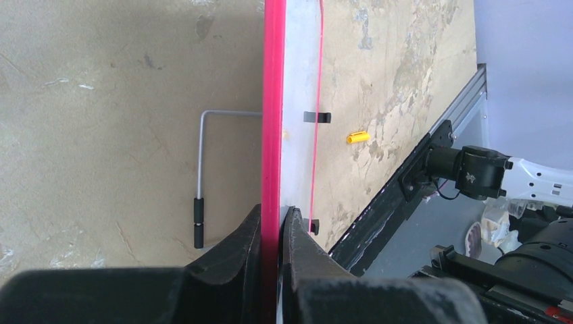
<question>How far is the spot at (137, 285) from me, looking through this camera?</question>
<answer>Approximately 3.2 cm</answer>
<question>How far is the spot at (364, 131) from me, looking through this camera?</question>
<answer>Approximately 46.2 cm</answer>
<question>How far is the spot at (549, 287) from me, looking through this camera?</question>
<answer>Approximately 16.9 cm</answer>
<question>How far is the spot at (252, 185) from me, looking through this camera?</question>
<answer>Approximately 35.1 cm</answer>
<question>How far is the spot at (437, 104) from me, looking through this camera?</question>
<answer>Approximately 60.0 cm</answer>
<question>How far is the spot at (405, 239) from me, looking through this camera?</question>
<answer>Approximately 62.7 cm</answer>
